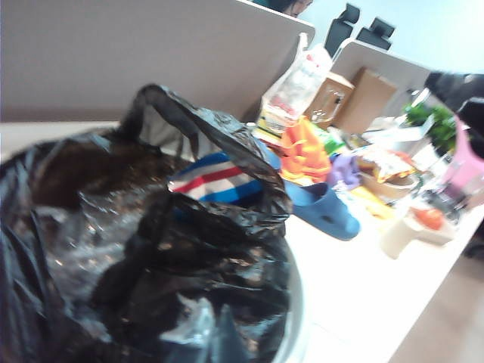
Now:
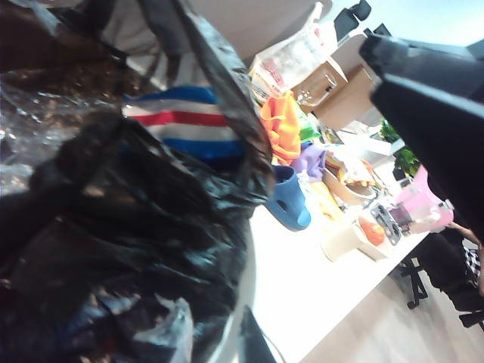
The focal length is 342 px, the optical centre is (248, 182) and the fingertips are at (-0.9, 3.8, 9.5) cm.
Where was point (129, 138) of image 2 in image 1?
[178, 204]
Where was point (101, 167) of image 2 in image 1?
[165, 228]
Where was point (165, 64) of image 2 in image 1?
[188, 142]
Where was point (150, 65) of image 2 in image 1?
[177, 147]
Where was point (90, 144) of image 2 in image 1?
[156, 215]
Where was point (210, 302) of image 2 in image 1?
[266, 304]
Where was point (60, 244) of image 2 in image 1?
[152, 286]
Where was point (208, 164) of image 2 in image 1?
[237, 204]
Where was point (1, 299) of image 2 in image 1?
[126, 329]
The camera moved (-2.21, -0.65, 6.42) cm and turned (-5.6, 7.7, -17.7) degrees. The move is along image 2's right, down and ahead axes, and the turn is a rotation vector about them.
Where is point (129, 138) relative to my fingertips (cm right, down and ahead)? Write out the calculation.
Same point in image 1: (178, 204)
Lens distortion: small
With the camera's turn undone = (178, 204) rotated by (5.6, -7.7, 17.7) degrees = (131, 141)
Disparity in y = 141 - 138 = 3 px, too small to triangulate
Depth by eye ~ 13.1 cm
Right of the camera = (x - centre x) * depth / focal length = (129 - 248) * 13.1 / 342 = -4.6 cm
Down from the camera = (y - centre y) * depth / focal length = (138 - 182) * 13.1 / 342 = -1.7 cm
From the fingertips = (right, down, depth) - fingertips = (-4.6, -1.7, 13.1) - (-0.9, 3.8, 9.5) = (-3.7, -5.5, 3.6) cm
Between the fingers? no
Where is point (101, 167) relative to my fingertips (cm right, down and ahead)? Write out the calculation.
Same point in image 1: (165, 228)
Lens distortion: small
With the camera's turn undone = (165, 228) rotated by (5.6, -7.7, 17.7) degrees = (110, 160)
Disparity in x = 110 - 101 = 9 px, too small to triangulate
Depth by eye ~ 13.0 cm
Right of the camera = (x - centre x) * depth / focal length = (101 - 248) * 13.0 / 342 = -5.6 cm
Down from the camera = (y - centre y) * depth / focal length = (167 - 182) * 13.0 / 342 = -0.6 cm
From the fingertips = (right, down, depth) - fingertips = (-5.6, -0.6, 13.0) - (-0.9, 3.8, 9.5) = (-4.7, -4.4, 3.5) cm
Between the fingers? no
